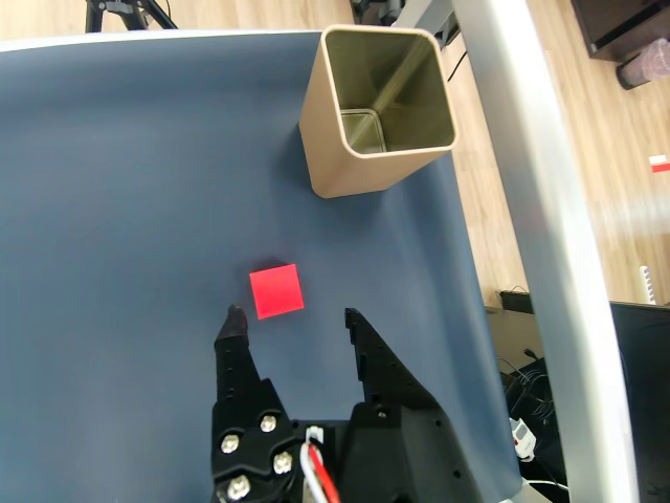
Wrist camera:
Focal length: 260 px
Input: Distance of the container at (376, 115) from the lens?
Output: About 22.1cm.
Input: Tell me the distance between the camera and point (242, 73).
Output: About 20.5cm.
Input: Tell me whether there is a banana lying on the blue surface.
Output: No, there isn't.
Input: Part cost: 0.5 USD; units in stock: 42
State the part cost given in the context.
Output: 0.5 USD
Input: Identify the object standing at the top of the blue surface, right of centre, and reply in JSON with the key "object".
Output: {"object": "beige open-topped container"}
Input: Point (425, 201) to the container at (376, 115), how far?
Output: About 8.8cm.
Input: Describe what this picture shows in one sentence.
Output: A black two-fingered gripper reaches toward a small red cube on a blue surface, with an open beige container standing nearby.
